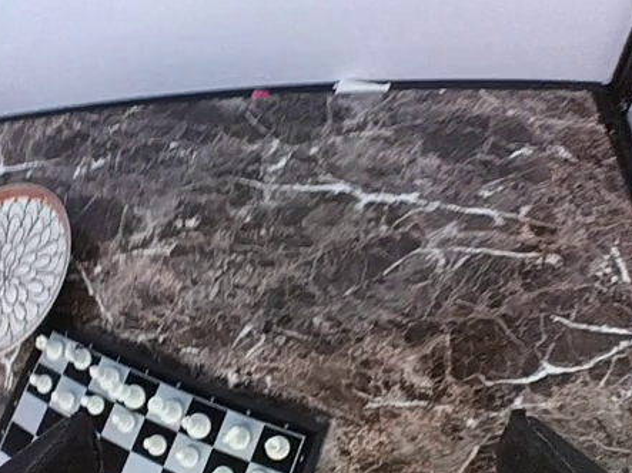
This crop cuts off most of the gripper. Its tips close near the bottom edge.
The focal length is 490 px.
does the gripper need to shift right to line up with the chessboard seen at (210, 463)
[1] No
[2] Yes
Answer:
1
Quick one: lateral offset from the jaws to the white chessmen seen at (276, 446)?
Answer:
left by 1.6 cm
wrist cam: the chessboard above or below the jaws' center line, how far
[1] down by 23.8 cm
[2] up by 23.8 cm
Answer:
1
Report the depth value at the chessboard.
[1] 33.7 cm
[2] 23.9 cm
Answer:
1
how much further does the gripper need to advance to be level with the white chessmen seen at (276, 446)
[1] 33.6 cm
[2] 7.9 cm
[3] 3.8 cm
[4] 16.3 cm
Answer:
4
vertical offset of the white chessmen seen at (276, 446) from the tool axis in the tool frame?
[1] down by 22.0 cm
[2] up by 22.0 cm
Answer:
1
